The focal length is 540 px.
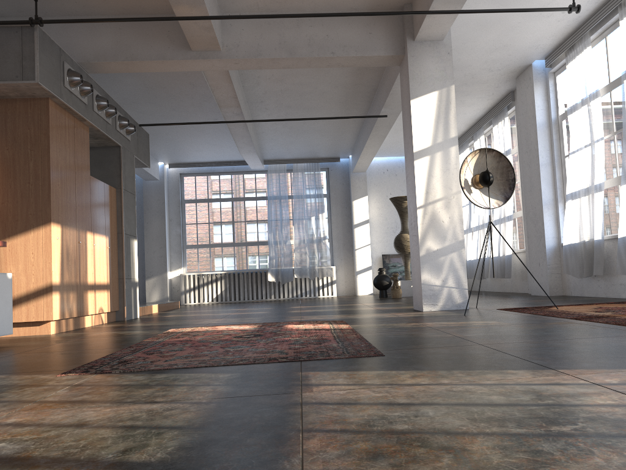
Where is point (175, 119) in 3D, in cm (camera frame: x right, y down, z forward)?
(-335, -266, 1131)

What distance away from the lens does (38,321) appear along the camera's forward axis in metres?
6.13

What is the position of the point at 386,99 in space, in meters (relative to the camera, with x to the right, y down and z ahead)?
(0.86, -2.51, 9.22)

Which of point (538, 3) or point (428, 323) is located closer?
point (428, 323)

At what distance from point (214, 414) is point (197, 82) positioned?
27.7 ft

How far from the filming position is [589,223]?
7.93 meters

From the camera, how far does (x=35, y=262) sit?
20.0ft

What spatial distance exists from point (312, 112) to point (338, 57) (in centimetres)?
428

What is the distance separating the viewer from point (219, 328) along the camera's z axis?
5.38m

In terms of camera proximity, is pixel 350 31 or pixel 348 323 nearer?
pixel 348 323

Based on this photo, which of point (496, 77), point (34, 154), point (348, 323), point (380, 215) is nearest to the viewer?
point (348, 323)

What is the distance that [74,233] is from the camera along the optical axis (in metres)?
6.76

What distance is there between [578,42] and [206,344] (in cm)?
720

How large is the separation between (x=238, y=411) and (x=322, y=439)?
1.62ft

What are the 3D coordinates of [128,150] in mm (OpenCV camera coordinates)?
(-3382, -1568, 8798)

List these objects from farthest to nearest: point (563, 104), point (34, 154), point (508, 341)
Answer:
point (563, 104), point (34, 154), point (508, 341)

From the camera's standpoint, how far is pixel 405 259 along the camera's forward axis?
41.5 ft

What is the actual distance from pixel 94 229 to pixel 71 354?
3.86 metres

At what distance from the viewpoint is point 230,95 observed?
8.68 metres

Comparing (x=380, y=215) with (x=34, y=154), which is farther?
(x=380, y=215)

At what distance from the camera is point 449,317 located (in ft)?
18.1

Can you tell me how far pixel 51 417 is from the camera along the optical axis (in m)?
1.94

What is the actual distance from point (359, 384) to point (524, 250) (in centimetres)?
917
